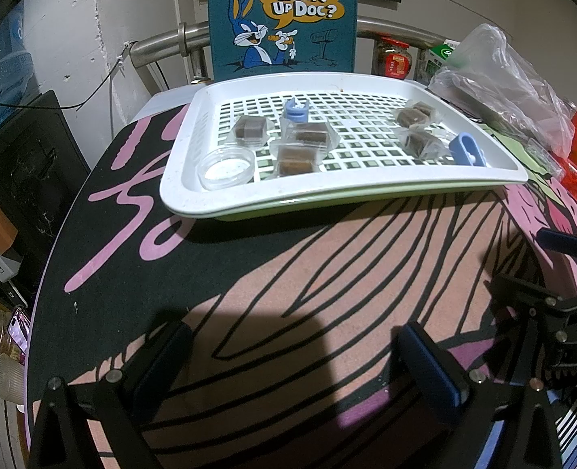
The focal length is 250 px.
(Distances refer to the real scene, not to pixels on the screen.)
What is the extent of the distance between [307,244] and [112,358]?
5.24 inches

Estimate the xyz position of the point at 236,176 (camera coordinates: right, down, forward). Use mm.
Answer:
(-35, -39, 161)

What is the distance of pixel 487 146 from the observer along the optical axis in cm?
19.6

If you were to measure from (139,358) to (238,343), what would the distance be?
49 millimetres

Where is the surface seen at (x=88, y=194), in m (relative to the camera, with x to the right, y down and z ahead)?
(-0.204, -0.045, 0.190)

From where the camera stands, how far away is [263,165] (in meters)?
0.178

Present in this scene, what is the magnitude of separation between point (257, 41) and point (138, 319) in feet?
1.441

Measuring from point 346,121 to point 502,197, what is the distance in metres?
0.181

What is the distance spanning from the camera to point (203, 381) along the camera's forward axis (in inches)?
3.74

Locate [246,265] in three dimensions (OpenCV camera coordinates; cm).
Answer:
(-2.4, 1.7, 13.7)

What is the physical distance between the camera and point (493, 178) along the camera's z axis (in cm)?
13.7

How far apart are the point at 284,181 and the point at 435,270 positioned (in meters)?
0.103

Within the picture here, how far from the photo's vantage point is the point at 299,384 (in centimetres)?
9.5

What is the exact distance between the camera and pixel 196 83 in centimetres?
41.9

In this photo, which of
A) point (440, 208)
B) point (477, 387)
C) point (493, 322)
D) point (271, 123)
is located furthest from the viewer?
point (271, 123)

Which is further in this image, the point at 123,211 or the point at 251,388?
the point at 123,211

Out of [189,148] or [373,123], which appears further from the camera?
[373,123]

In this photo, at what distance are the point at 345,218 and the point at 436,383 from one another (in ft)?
0.375

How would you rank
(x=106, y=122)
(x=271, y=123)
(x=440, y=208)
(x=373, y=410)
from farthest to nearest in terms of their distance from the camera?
(x=106, y=122) > (x=271, y=123) > (x=440, y=208) > (x=373, y=410)

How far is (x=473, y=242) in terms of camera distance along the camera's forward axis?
5.65 inches

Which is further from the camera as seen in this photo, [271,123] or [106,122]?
[106,122]

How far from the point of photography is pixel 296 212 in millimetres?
163

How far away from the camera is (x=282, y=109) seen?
25.5 cm
